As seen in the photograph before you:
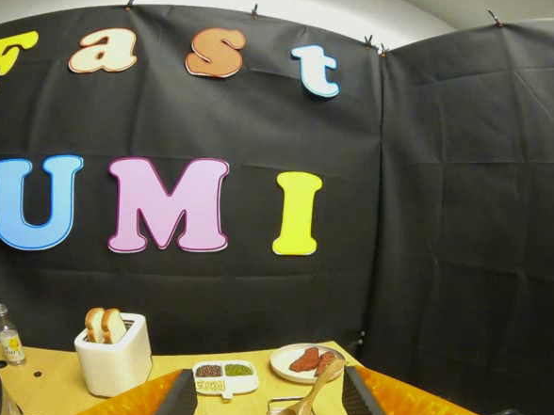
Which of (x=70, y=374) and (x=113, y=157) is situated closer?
(x=70, y=374)

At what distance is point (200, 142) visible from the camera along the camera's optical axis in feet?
2.998

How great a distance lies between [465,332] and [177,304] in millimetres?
975

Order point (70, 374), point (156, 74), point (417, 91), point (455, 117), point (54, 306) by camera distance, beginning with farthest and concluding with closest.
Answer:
point (417, 91), point (455, 117), point (156, 74), point (54, 306), point (70, 374)

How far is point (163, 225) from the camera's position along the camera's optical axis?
2.769 ft

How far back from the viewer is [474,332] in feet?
2.554

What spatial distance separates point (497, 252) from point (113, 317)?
112.6cm

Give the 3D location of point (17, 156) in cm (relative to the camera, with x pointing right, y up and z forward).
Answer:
(-77.9, 20.6, 64.7)

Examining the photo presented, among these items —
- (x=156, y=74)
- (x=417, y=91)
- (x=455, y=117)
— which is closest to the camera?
(x=156, y=74)

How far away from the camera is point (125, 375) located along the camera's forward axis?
0.474m

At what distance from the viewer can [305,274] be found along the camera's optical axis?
1.060 metres

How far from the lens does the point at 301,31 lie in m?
1.180

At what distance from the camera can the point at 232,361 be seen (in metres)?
0.697

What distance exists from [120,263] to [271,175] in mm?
591

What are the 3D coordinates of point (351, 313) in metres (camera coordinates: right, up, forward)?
(0.314, -0.492, 1.145)

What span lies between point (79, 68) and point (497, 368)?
1788 millimetres

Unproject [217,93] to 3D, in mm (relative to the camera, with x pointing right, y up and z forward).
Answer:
(-199, 447, 953)

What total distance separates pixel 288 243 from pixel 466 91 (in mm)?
1014

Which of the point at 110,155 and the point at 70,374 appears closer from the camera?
the point at 70,374

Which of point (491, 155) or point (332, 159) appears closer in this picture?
point (491, 155)

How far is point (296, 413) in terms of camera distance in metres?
0.381

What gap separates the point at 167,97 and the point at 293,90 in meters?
0.496

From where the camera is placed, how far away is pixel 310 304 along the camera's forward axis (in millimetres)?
1058
